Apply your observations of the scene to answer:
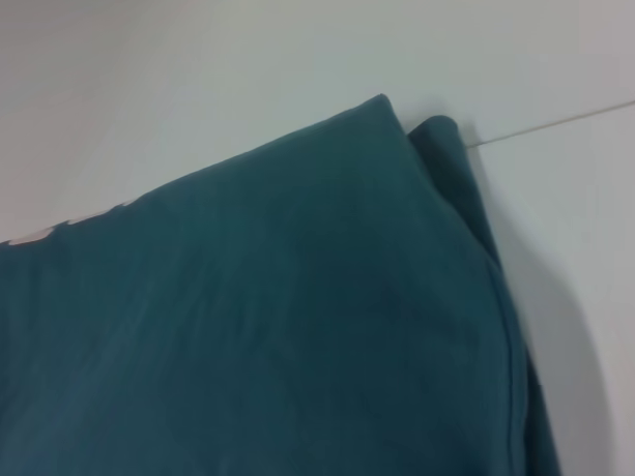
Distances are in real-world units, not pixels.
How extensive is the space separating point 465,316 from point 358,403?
57mm

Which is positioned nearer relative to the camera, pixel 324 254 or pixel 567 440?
pixel 567 440

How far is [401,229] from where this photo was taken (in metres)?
0.301

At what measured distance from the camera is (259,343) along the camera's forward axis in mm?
294

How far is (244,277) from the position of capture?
0.323 m

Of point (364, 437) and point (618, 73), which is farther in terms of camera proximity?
point (618, 73)

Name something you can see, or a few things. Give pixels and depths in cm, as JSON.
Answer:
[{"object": "shirt", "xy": [271, 319], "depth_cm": 29.9}]

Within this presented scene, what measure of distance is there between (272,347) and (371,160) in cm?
11.6

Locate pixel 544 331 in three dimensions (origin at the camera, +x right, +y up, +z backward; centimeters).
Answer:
(8.9, -3.7, -24.6)

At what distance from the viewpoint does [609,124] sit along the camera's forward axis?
29.6 cm

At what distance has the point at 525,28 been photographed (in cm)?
36.3

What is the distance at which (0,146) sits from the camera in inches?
21.47

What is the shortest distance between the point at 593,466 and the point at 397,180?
0.162 metres

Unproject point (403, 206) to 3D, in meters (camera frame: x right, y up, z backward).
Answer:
(0.042, 0.016, -0.309)

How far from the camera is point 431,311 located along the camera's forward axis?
0.270 meters

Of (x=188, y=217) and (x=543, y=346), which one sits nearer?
(x=543, y=346)

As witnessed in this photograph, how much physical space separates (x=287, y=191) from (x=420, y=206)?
8.1cm

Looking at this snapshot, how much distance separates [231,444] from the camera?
268mm
